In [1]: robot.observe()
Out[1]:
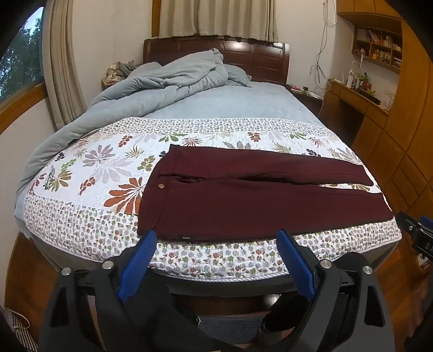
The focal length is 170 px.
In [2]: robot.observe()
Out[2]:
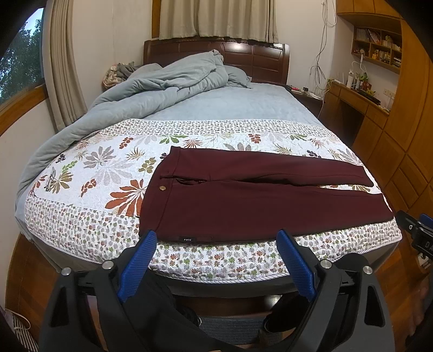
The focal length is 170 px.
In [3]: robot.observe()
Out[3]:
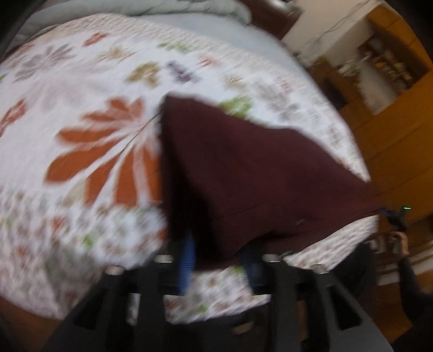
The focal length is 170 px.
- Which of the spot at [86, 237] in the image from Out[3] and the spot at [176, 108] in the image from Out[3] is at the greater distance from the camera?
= spot at [176, 108] in the image from Out[3]
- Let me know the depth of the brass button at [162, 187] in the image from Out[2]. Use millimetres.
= 455
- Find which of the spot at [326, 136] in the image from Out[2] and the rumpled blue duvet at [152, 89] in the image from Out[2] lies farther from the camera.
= rumpled blue duvet at [152, 89] in the image from Out[2]
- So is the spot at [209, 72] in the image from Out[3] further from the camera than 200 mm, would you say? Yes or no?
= yes
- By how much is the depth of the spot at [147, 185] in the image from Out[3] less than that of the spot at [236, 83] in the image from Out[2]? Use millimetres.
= 1270
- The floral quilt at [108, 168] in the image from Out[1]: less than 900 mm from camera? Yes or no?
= yes
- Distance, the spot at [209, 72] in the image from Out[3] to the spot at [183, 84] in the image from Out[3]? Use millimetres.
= 108
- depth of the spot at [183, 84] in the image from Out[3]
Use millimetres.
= 242
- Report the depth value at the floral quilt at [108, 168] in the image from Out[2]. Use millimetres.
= 521
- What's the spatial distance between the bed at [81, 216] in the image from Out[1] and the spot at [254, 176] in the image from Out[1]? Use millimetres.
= 541
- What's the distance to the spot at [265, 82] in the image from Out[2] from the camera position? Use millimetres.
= 1727
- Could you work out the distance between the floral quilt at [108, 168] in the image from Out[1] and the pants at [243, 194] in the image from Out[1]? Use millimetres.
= 483
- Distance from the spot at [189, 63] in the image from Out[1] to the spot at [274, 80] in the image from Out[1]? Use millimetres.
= 1144
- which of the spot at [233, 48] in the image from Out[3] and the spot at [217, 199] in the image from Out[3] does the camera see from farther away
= spot at [233, 48] in the image from Out[3]
